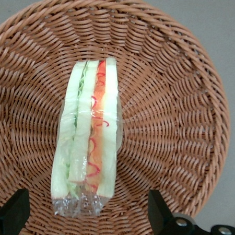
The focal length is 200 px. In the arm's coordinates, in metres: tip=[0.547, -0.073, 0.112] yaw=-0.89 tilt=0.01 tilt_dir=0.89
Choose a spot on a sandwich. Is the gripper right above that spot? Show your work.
Sandwich: at (87, 137)
Going straight down, the gripper lands at: (90, 192)
Gap right in the picture ≈ -0.001 m
Gap up in the picture ≈ 0.045 m
Picture right, in the arm's axes = (cos(yaw), sin(yaw)) = (cos(-0.89), sin(-0.89)) = (0.629, -0.777)
Picture up, in the arm's axes = (-sin(yaw), cos(yaw)) = (0.777, 0.629)
Move = gap right × picture right + gap up × picture up = -0.001 × (0.629, -0.777) + 0.045 × (0.777, 0.629) = (0.034, 0.029) m
Goal = tip + move = (0.547, -0.073) + (0.034, 0.029) = (0.581, -0.044) m
Length of the move = √(0.034² + 0.029²) = 0.045 m
Lined up (within 0.02 m)? 0.045 ≥ 0.02, so no
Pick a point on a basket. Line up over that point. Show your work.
Basket: at (182, 99)
Going straight down, the gripper lands at: (90, 192)
Gap right in the picture ≈ 0.106 m
Gap up in the picture ≈ 0.072 m
Picture right, in the arm's axes = (cos(yaw), sin(yaw)) = (cos(-0.89), sin(-0.89)) = (0.629, -0.777)
Picture up, in the arm's axes = (-sin(yaw), cos(yaw)) = (0.777, 0.629)
Move = gap right × picture right + gap up × picture up = 0.106 × (0.629, -0.777) + 0.072 × (0.777, 0.629) = (0.123, -0.037) m
Goal = tip + move = (0.547, -0.073) + (0.123, -0.037) = (0.670, -0.110) m
Length of the move = √(0.123² + (-0.037)²) = 0.128 m
Lined up already (within 0.02 m)? 0.128 ≥ 0.02, so no
